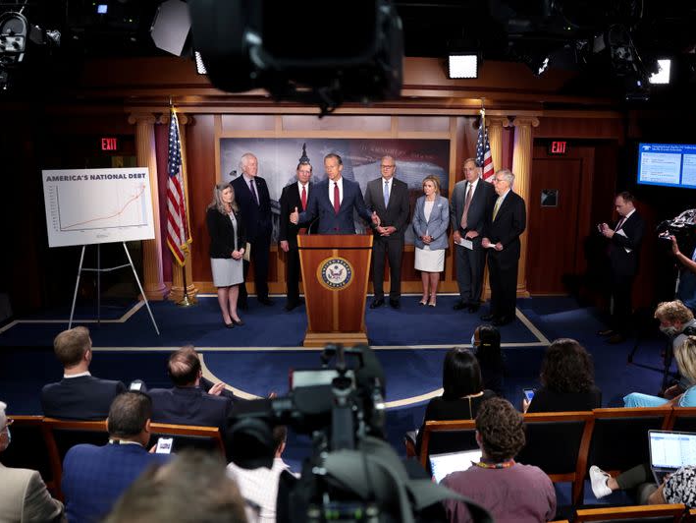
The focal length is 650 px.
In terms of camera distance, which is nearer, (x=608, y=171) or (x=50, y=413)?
(x=50, y=413)

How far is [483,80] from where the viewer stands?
7706mm

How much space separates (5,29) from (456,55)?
4.23 metres

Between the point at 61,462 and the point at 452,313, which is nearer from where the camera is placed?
the point at 61,462

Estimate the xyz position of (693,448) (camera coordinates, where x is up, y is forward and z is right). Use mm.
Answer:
(-959, 3336, 1773)

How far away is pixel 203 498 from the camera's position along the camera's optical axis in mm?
1046

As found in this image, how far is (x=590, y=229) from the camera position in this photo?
28.9ft

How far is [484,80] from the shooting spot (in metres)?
7.71

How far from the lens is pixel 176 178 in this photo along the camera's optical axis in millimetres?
7896

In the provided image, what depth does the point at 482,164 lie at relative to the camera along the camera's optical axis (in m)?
8.11

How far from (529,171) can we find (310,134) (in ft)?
9.52

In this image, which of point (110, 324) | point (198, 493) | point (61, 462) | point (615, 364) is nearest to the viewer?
point (198, 493)

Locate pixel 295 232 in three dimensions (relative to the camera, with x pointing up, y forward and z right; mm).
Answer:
(360, 8035, -646)

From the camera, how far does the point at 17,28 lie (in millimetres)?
5025

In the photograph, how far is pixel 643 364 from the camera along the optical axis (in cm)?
625

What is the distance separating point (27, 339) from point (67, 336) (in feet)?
12.4

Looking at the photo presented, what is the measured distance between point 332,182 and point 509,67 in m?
2.56

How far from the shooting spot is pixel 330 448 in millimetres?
1236

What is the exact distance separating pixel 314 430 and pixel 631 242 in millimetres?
6176

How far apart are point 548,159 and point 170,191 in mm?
4963

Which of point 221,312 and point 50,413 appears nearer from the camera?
point 50,413

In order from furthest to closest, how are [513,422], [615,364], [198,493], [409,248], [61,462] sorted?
[409,248], [615,364], [61,462], [513,422], [198,493]

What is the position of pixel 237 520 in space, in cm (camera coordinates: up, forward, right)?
(-42, 106, -18)
